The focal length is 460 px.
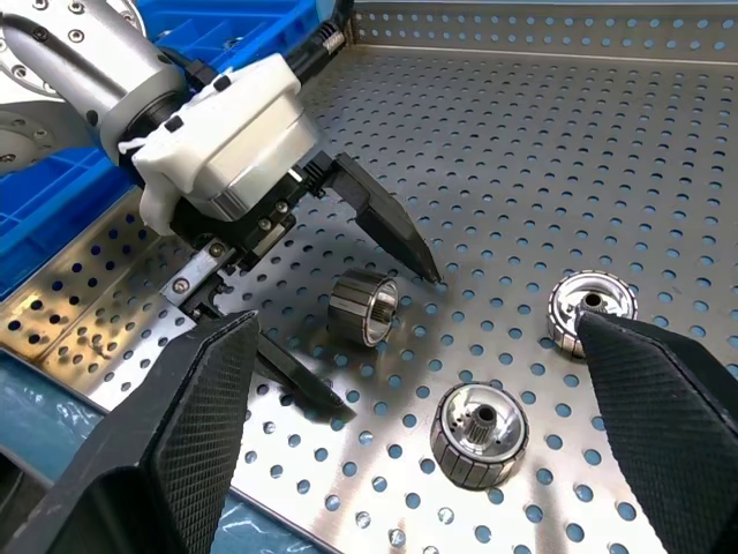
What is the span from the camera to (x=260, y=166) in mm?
133

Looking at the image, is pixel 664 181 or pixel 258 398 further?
pixel 664 181

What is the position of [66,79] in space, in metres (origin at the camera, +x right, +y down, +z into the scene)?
(-0.111, -0.075, 0.168)

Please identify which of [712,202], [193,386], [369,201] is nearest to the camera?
[193,386]

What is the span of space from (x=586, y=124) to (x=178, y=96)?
0.272 metres

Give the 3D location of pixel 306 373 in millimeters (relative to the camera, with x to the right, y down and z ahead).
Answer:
(-26, 43, 206)

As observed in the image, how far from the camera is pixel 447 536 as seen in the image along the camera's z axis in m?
0.174

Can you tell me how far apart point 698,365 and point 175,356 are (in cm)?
8.3

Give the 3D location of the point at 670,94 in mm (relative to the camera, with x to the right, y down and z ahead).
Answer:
(220, -133, 326)

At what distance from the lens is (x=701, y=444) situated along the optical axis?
2.53 inches

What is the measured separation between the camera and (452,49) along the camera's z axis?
425mm

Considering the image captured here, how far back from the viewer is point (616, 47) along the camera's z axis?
362mm

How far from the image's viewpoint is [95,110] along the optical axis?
17.1cm

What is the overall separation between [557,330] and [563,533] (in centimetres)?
8.4

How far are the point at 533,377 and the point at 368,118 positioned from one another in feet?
0.832

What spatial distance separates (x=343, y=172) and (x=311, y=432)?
122 millimetres

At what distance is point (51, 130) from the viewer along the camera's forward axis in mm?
188

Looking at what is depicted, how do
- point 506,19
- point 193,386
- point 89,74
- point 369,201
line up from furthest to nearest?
point 506,19, point 369,201, point 89,74, point 193,386

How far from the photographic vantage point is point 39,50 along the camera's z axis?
0.540 feet

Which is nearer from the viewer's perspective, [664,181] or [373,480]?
[373,480]

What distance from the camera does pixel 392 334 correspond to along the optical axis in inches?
9.39

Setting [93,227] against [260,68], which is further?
[93,227]
